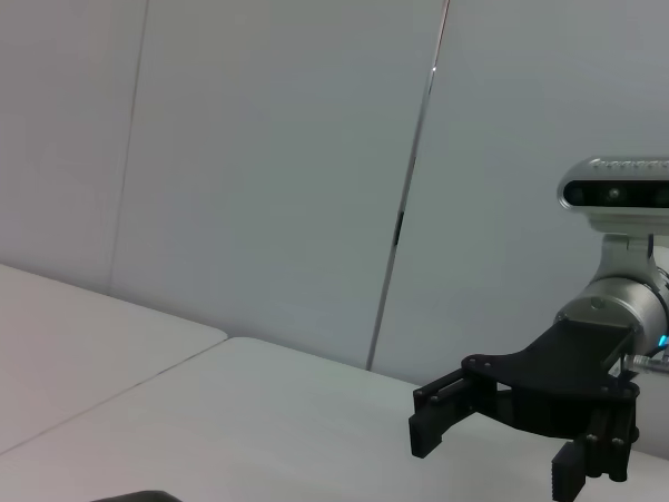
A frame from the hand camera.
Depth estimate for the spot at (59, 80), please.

Roughly 84.9 cm from the viewpoint.

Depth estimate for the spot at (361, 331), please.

Roughly 79.8 cm from the viewpoint.

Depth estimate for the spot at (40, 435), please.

Roughly 51.5 cm from the viewpoint.

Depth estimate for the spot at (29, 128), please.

Roughly 86.8 cm from the viewpoint.

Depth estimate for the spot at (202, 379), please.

Roughly 67.6 cm from the viewpoint.

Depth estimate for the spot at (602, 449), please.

Roughly 31.4 cm from the viewpoint.

